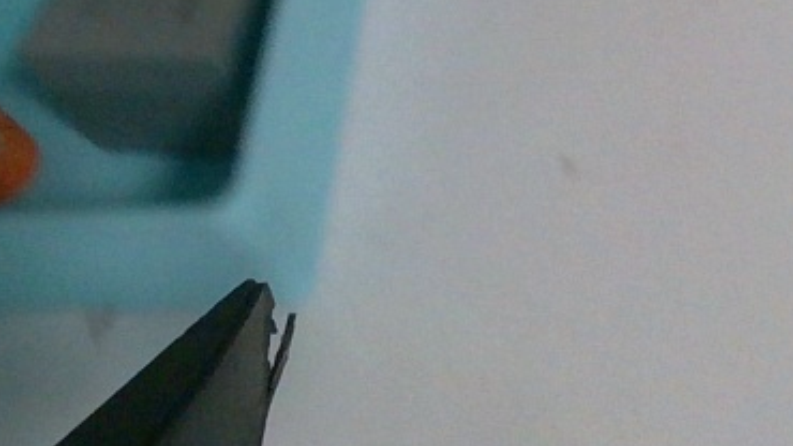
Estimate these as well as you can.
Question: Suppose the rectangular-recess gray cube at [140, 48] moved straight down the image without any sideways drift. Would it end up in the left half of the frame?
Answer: yes

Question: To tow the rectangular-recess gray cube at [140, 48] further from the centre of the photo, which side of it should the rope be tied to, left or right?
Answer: left

